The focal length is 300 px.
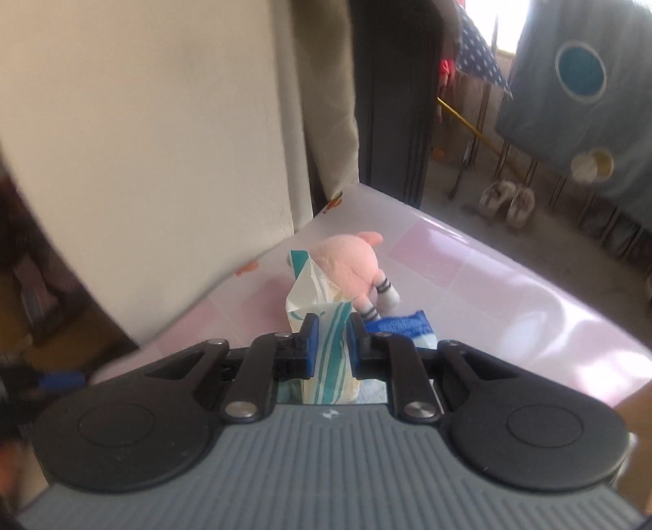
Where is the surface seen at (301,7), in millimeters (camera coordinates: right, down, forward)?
(-37, -285, 271)

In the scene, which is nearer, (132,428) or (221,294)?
(132,428)

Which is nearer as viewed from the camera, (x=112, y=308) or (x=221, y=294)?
(x=112, y=308)

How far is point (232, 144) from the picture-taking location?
0.313m

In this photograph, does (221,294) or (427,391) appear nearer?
(427,391)

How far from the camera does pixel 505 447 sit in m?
0.040

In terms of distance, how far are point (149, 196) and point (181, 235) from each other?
0.068m

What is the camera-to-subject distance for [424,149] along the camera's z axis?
0.777 m

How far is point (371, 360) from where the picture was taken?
0.309ft

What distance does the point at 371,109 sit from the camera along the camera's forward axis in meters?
0.556

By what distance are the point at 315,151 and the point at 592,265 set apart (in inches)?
45.92

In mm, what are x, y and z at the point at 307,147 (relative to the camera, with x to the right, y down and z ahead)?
(-37, -150, 421)

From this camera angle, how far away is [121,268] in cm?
27.4

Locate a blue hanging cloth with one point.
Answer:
[578, 82]

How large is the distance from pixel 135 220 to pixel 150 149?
75mm

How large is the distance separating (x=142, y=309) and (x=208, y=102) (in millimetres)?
255

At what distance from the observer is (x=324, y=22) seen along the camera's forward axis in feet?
0.961

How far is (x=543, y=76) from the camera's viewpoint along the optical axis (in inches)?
30.82
